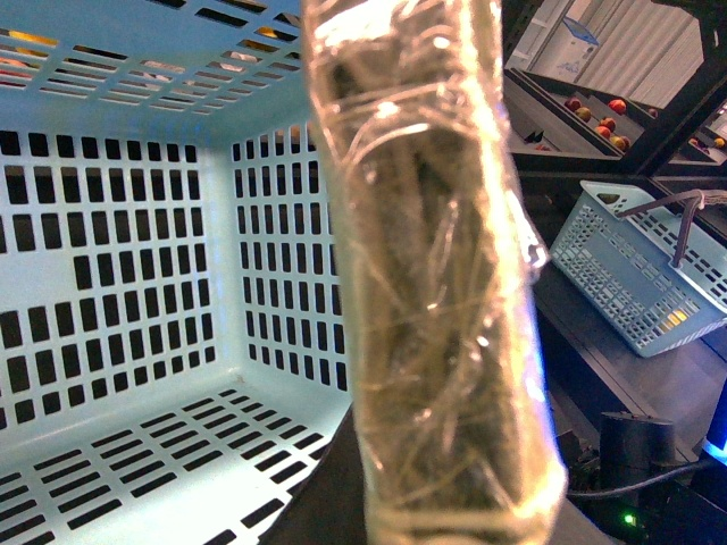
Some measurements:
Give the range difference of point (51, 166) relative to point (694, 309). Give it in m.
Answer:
-0.633 m
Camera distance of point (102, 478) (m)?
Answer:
0.271 m
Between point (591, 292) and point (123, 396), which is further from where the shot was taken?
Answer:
point (591, 292)
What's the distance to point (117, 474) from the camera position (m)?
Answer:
0.274 m
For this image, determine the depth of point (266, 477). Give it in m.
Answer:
0.277 m
